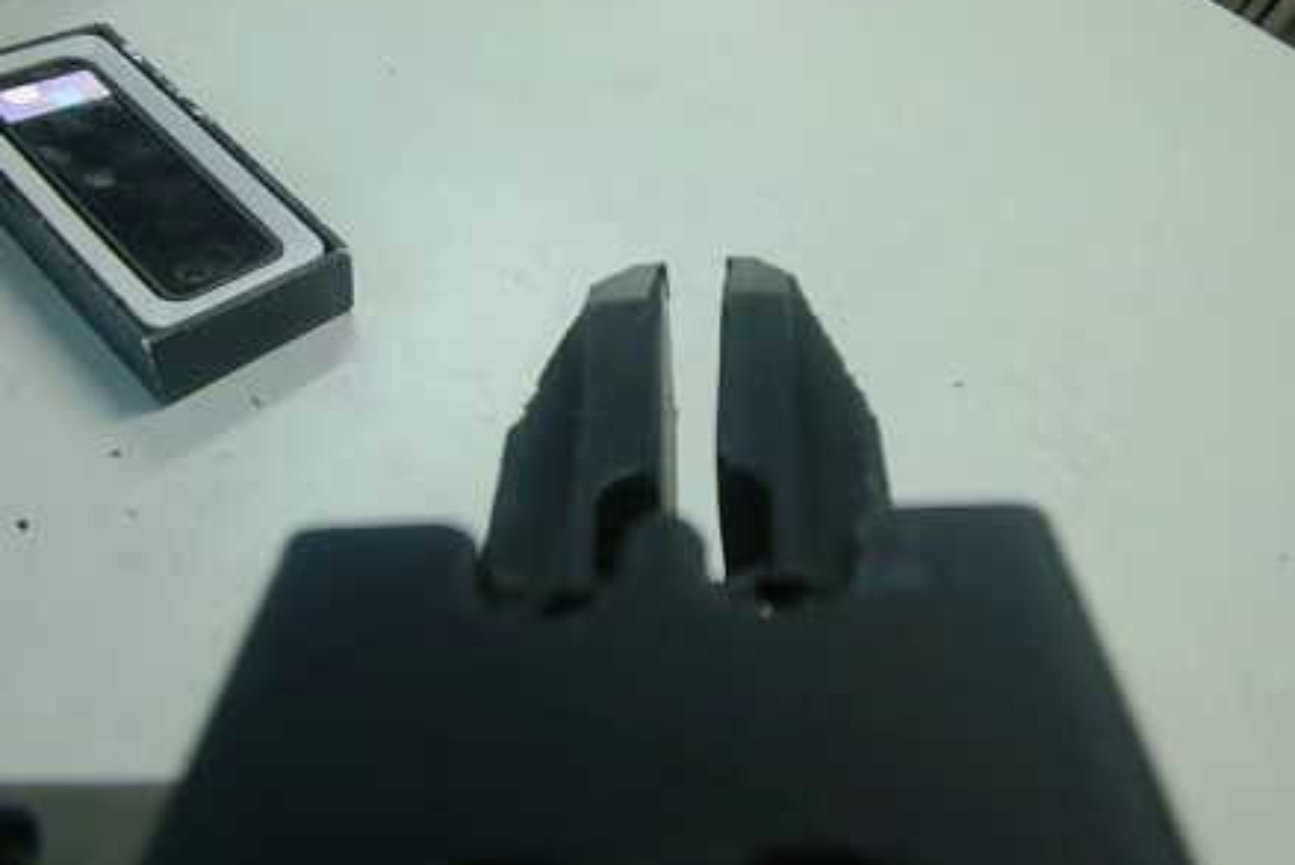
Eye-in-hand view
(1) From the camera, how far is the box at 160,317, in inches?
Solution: 7.1
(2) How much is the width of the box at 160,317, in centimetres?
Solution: 5.0
